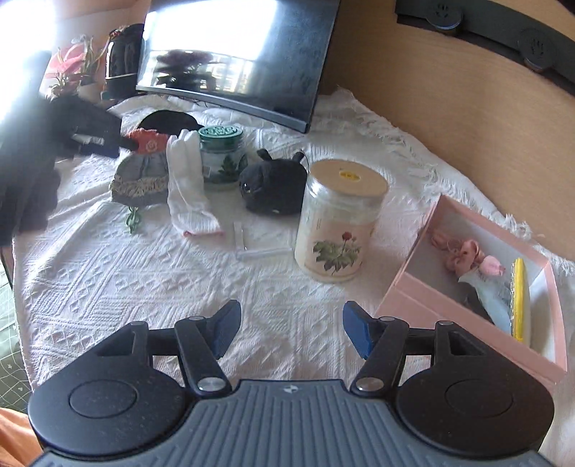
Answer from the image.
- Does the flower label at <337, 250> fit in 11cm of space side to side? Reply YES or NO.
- YES
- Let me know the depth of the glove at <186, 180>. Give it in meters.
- Around 0.315m.
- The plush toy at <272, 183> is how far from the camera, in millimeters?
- Roughly 294mm.
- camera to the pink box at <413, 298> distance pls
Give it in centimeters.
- About 18.6cm.
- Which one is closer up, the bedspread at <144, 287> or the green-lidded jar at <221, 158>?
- I'd say the bedspread.
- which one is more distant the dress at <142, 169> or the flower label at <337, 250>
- The dress is further.
